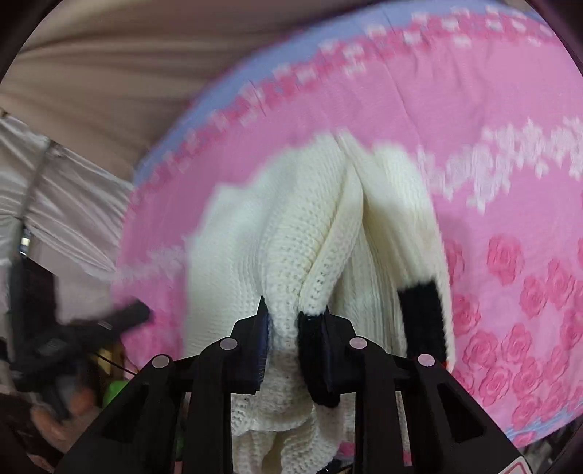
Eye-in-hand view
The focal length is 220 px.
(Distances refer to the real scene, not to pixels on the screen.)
> How far is the spot at pixel <293, 250> to the spot at pixel <116, 125>?
The Euclidean distance from the spot at pixel <293, 250> to the spot at pixel <116, 125> measures 90.1 centimetres.
> 100 centimetres: is the spot at pixel <116, 125> farther than that from the camera? Answer yes or no.
No.
> what is distance of the spot at pixel <258, 376> to the camera
Seen from the camera, the spot at pixel <258, 376> lies at a depth of 6.6 centimetres.
